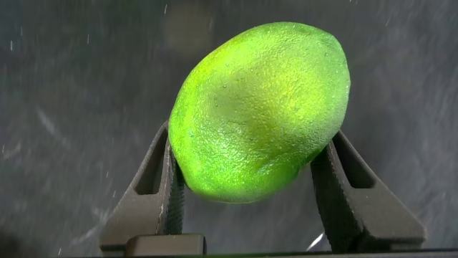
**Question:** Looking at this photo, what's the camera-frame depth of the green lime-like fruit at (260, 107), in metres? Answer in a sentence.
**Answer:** The camera sees the green lime-like fruit at (260, 107) at a depth of 0.065 m.

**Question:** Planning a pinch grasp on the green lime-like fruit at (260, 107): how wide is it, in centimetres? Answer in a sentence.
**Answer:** The span of the green lime-like fruit at (260, 107) from edge to edge is 6.7 cm.

